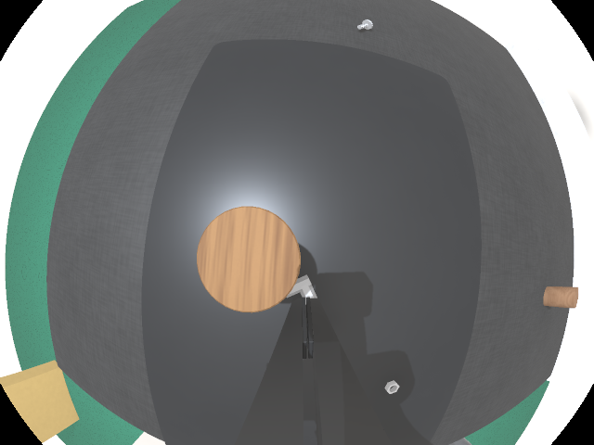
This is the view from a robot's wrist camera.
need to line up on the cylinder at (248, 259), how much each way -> Left: 2.1 centimetres; up: 3.5 centimetres.
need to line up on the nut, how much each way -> Right: 7.0 centimetres; down: 8.8 centimetres.
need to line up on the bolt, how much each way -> Right: 8.0 centimetres; up: 27.5 centimetres.
